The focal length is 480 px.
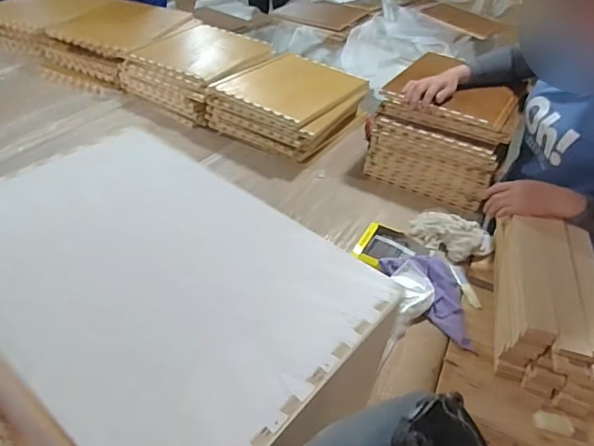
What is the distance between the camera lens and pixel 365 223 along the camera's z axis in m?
1.02

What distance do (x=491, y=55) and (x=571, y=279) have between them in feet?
2.13

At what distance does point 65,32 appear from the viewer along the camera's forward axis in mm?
1406

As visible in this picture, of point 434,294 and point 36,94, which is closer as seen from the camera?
point 434,294

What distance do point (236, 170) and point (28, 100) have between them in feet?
2.08

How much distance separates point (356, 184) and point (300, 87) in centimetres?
35.9

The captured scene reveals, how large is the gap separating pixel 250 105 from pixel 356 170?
0.30 m

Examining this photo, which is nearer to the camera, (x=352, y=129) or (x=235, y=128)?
(x=235, y=128)

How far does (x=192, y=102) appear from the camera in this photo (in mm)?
1232

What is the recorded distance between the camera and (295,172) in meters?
1.14

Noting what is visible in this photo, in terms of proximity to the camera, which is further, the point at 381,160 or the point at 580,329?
the point at 381,160

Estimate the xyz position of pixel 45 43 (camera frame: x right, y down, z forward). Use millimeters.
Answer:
(-750, -533, 1420)

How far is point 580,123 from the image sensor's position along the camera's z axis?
854 mm

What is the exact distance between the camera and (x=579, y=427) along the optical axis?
68.1 centimetres

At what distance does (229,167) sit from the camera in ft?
3.67

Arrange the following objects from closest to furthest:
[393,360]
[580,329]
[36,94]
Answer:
[580,329], [393,360], [36,94]

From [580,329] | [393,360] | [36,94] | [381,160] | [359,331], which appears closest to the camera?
[359,331]

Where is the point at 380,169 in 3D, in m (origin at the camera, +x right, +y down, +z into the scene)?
(0.197, -0.126, 1.128)

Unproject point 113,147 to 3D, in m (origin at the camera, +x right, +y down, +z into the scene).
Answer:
(-0.197, -0.081, 0.510)

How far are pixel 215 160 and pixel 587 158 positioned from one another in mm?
770

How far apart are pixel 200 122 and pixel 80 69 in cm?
44.6

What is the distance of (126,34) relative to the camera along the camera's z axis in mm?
1422

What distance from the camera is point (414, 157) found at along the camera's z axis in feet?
3.52
